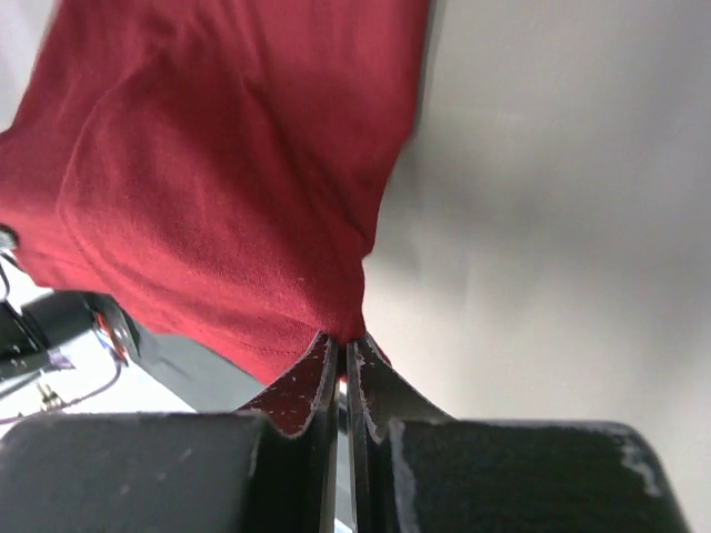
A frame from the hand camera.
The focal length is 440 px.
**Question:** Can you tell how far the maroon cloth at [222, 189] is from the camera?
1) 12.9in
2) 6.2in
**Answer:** 2

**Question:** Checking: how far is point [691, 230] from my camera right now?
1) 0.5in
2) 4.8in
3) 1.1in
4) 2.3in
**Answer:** 2

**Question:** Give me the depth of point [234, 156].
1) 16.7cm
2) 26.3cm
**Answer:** 1

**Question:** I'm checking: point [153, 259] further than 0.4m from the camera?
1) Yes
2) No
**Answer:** 2

